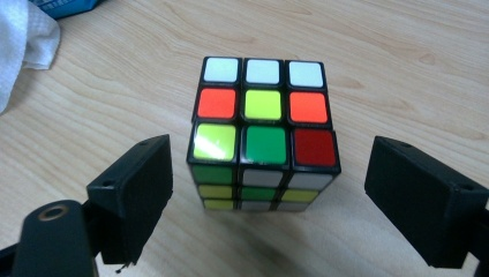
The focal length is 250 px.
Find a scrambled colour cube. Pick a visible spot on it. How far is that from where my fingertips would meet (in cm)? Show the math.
Where the fingertips would meet: at (263, 152), depth: about 11.2 cm
Scrambled colour cube: at (265, 109), depth: about 10.2 cm
Ahead = object depth - fingertip depth = 10.2 - 11.2 = -1.0 cm
Right of the fingertips: about 0.0 cm
Down from the fingertips: about -1.8 cm
Straight-line distance = sqrt(ahead^2 + right^2 + down^2) = sqrt((-1.0)^2 + 0.0^2 + (-1.8)^2) = 2.1 cm
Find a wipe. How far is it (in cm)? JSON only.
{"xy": [22, 39], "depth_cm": 17.2}
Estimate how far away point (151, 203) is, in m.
0.076
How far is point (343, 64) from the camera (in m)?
0.196
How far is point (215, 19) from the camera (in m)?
0.222
